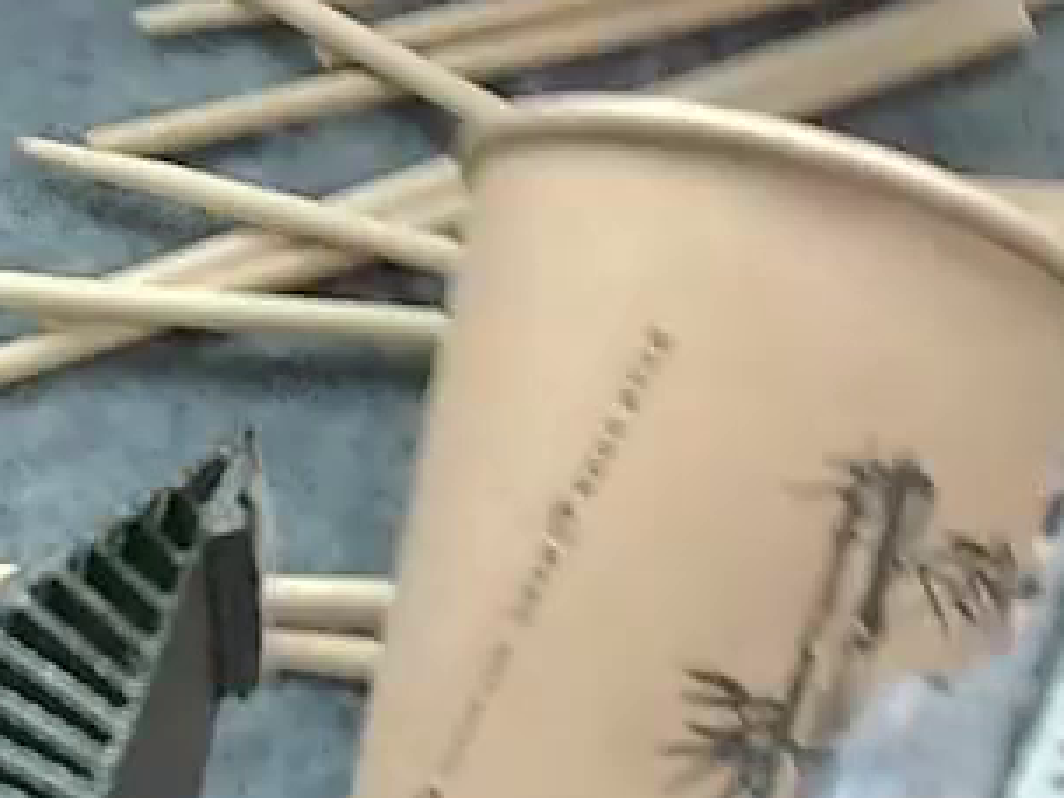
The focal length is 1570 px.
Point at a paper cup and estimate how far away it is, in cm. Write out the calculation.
Position in the image: (764, 365)
Opposite edges: (404, 549), (982, 656)
Apparent span = √((982 - 404)² + (656 - 549)²) = 588 px
Real span ≈ 5.7 cm
Distance from the camera = focal length · real span / apparent span = 1570 · 5.7 / 588 = 15.2 cm
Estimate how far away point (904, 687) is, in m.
0.146
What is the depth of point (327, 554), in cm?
22.5
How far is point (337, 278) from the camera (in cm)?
24.7
